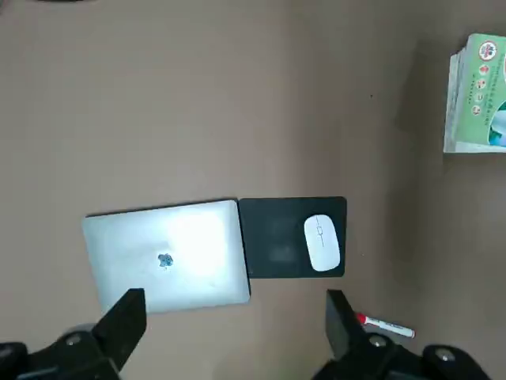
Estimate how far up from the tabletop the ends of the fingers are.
The fingertips are 43.5 centimetres off the tabletop.

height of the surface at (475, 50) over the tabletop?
Measured up from the tabletop, the surface at (475, 50) is at 4.2 centimetres.

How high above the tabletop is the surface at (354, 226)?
The surface at (354, 226) is 0.0 centimetres above the tabletop.

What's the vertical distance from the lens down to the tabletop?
The lens's height over the tabletop is 58.0 centimetres.

